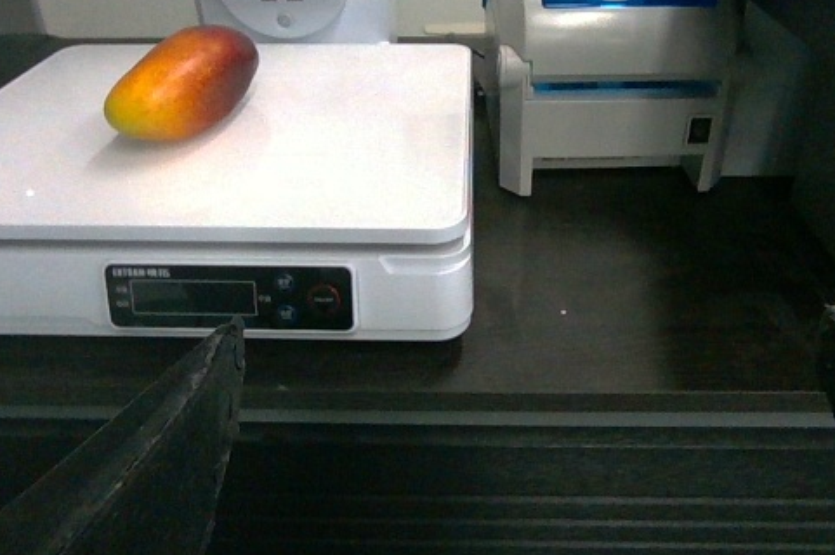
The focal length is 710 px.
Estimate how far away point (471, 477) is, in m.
0.400
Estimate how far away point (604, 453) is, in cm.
39.5
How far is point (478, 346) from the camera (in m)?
0.413
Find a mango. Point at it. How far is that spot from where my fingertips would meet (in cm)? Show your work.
Where the fingertips would meet: pixel (521, 344), depth ~ 10.1 cm
Mango: pixel (183, 84), depth ~ 41.7 cm
Forward = object depth - fingertip depth = 41.7 - 10.1 = 31.6 cm
Right of the fingertips ~ -17.3 cm
Down from the fingertips ~ -8.4 cm
Distance = sqrt(forward**2 + right**2 + down**2) = sqrt(31.6**2 + (-17.3)**2 + (-8.4)**2) = 37.0 cm
